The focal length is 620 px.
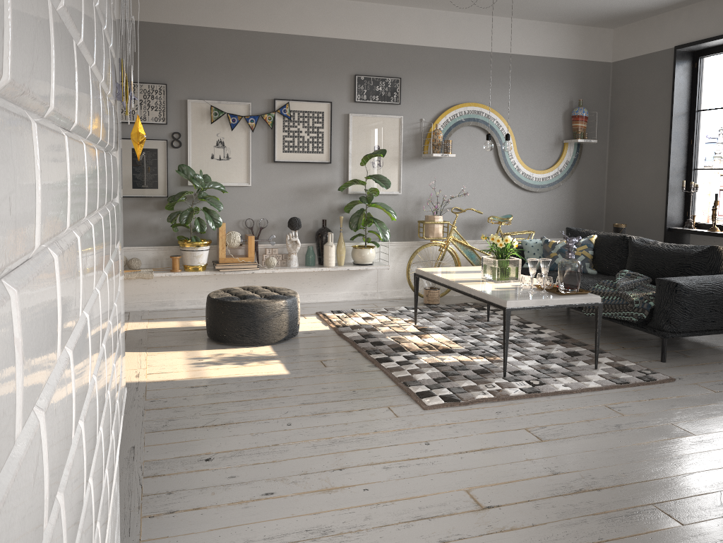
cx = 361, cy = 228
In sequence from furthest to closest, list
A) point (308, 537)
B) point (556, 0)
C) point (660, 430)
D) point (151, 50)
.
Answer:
point (556, 0), point (151, 50), point (660, 430), point (308, 537)

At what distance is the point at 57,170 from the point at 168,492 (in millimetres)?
2242

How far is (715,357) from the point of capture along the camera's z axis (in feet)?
14.8

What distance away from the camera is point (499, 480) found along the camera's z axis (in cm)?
264

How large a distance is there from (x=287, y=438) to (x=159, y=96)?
3754mm

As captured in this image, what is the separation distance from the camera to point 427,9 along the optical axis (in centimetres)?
644

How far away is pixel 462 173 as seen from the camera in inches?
265

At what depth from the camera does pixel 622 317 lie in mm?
4625

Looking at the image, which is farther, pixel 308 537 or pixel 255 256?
pixel 255 256

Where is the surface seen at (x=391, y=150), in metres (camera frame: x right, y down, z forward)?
(0.31, -0.81, 6.42)

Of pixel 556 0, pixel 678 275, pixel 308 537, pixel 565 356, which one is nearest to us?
pixel 308 537

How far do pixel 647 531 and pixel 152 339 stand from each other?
367 centimetres

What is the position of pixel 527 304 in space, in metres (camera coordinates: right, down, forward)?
(1.04, 0.48, 3.94)

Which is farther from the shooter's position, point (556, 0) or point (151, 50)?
point (556, 0)

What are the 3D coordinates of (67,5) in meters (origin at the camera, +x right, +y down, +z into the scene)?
(-0.33, -0.25, 0.70)

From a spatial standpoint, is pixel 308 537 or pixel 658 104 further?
pixel 658 104

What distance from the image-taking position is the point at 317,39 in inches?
240

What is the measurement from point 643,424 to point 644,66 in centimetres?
470

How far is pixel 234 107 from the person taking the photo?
5894 millimetres

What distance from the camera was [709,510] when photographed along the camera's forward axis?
95.2 inches

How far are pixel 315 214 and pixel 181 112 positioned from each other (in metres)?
1.59

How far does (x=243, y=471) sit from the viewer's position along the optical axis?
2.69 metres

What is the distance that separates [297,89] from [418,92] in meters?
1.28
